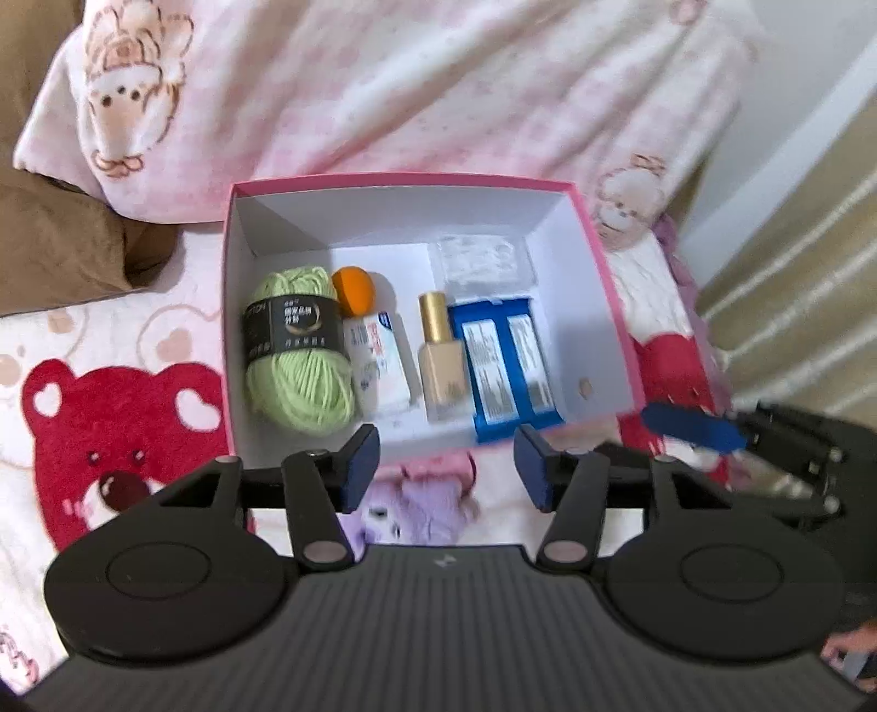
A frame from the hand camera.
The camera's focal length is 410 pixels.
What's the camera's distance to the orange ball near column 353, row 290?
31.8 centimeters
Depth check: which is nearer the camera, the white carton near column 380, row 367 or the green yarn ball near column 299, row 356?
The green yarn ball
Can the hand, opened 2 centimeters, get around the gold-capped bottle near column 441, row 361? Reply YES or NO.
NO
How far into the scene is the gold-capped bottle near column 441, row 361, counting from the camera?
32.9 centimeters
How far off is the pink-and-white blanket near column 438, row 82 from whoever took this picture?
26.7 centimeters
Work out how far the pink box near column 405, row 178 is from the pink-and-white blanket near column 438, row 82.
8.2 centimeters
